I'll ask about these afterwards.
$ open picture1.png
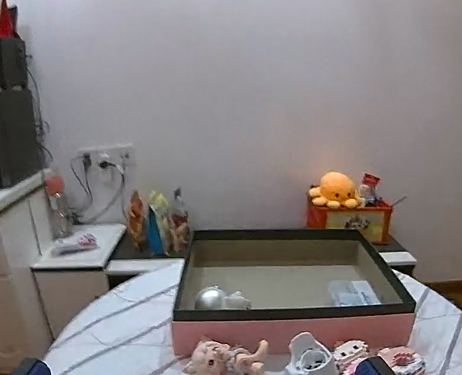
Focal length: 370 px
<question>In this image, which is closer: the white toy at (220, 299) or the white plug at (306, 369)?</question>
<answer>the white plug</answer>
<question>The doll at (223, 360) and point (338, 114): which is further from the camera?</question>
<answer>point (338, 114)</answer>
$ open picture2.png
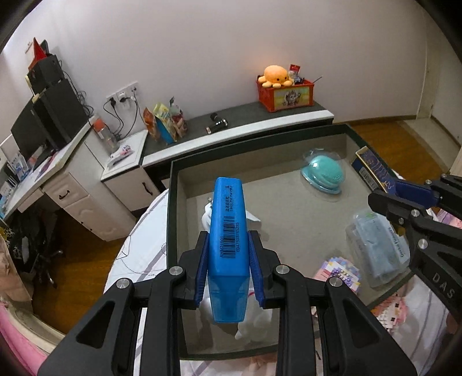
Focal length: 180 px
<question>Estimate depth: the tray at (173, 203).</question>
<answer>20.1cm</answer>
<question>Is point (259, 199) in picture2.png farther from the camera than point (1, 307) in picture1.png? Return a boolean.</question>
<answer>false</answer>
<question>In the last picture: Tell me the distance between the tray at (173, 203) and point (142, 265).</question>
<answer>9.9cm</answer>
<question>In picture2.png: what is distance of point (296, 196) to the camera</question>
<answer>22.5cm</answer>
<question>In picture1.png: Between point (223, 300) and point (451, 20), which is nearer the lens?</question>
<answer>point (223, 300)</answer>
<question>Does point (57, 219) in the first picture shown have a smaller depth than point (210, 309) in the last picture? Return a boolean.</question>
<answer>false</answer>
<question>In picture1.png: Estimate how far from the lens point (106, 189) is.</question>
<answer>152.0cm</answer>
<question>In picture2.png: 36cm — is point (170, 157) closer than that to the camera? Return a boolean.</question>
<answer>false</answer>
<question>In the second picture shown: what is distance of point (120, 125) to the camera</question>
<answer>102.4cm</answer>
